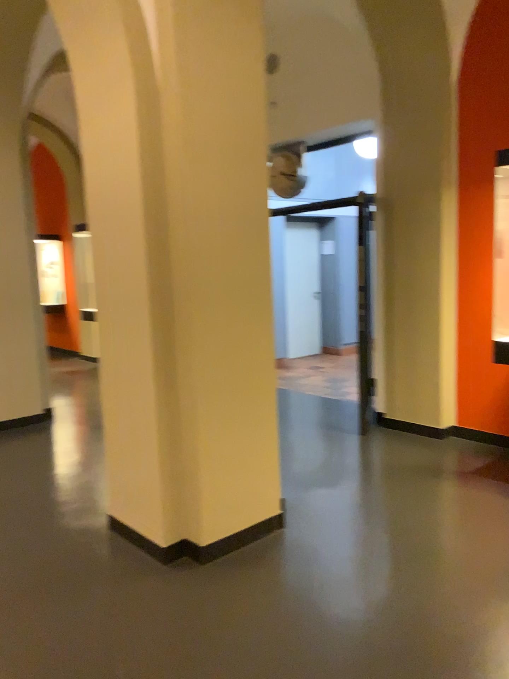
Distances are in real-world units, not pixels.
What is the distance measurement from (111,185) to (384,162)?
2.64 meters

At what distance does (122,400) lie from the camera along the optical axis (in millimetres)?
3018

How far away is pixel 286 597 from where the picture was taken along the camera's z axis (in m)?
2.45

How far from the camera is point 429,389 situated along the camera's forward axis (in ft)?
15.0

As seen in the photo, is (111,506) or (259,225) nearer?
(259,225)

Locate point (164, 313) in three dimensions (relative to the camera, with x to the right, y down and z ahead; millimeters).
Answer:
(-427, -91, 2711)

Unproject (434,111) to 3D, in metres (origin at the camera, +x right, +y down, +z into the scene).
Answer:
(1.39, -1.68, 4.32)

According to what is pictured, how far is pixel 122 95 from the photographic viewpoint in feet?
8.69

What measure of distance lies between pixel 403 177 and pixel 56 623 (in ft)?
12.7

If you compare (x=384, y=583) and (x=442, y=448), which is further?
(x=442, y=448)

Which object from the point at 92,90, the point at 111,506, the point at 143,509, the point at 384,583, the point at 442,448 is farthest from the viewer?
the point at 442,448

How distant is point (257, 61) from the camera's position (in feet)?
9.10

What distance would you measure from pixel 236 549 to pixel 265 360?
0.96 m

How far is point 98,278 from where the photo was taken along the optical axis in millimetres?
3072

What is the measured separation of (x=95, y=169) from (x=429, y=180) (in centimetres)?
271

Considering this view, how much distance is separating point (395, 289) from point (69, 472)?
2920mm

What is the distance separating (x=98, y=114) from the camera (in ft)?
9.02

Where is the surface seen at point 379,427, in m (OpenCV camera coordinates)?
(1.08, 0.82, 4.87)

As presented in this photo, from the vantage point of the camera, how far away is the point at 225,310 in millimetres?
2754

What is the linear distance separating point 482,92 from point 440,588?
137 inches

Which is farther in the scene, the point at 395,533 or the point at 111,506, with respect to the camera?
the point at 111,506

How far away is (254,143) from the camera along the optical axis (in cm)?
280

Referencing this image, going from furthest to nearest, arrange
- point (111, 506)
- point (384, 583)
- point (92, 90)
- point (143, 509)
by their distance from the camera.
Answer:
point (111, 506), point (143, 509), point (92, 90), point (384, 583)
